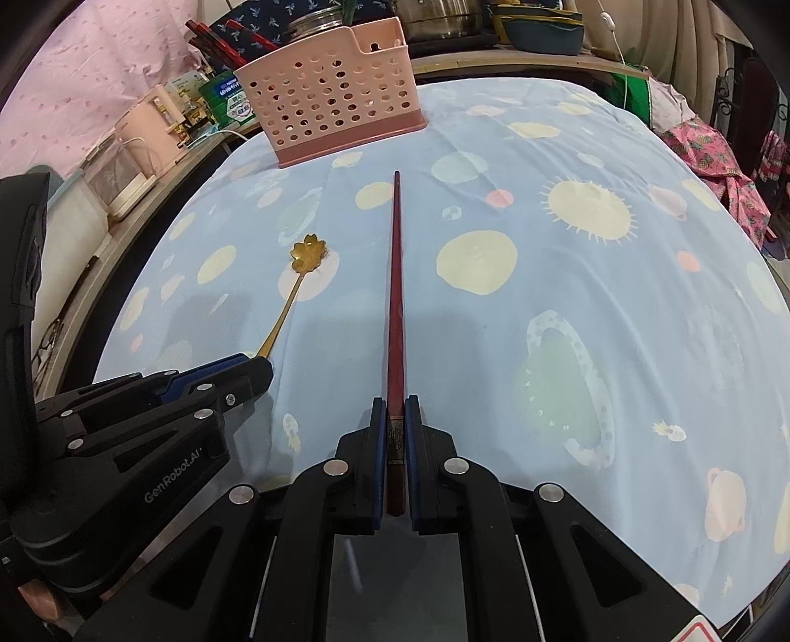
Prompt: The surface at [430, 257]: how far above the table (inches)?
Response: 0.0

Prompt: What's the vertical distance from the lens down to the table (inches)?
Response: 4.8

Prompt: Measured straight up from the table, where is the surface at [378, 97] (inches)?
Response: 1.8

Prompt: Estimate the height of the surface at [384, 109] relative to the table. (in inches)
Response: 1.1

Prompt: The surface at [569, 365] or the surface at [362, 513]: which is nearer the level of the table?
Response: surface at [569, 365]

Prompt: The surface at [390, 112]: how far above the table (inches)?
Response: 0.9

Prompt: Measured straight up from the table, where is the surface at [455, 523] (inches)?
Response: 1.7

